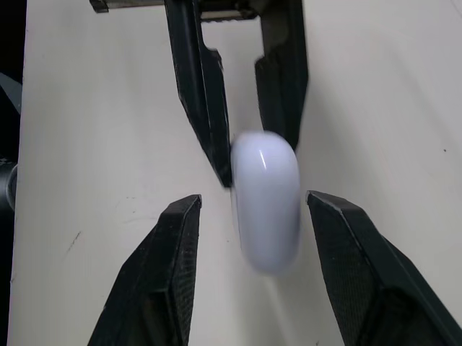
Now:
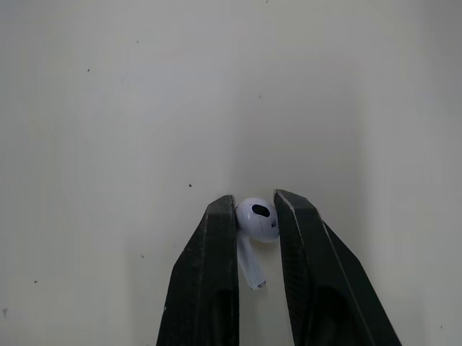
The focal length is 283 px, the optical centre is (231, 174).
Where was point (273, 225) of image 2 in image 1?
on the gripper
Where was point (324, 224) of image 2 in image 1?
on the gripper
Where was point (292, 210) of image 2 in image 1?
on the gripper
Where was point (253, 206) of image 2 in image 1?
moved
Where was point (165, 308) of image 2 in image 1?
on the gripper
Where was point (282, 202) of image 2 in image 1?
on the gripper
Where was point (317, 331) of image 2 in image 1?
on the gripper
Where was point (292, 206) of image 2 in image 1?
on the gripper
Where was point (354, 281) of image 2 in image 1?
on the gripper
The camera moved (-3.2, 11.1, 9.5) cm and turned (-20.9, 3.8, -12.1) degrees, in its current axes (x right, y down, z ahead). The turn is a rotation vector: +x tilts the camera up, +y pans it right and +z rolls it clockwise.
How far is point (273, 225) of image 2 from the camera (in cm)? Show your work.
Match in image 1: it moves with the camera, so can't triangulate
Depth by eye ≈ 9.2 cm
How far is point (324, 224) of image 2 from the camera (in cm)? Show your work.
Match in image 1: it moves with the camera, so can't triangulate
Depth by eye ≈ 7.5 cm
